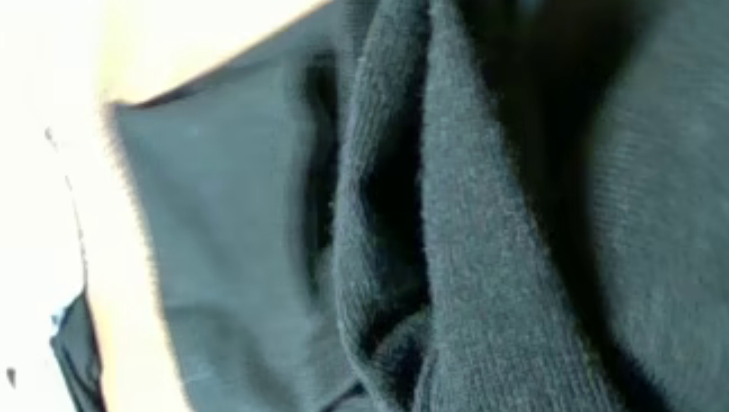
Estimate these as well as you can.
Q1. Find the depth of the spot at [138, 75].
(A) 12 cm
(B) 44 cm
(C) 82 cm
(D) 23 cm
A1. B

Q2. what depth is the spot at [185, 55] at
(A) 23 cm
(B) 38 cm
A2. B

Q3. Report the depth value at the spot at [129, 251].
(A) 52 cm
(B) 77 cm
A3. A

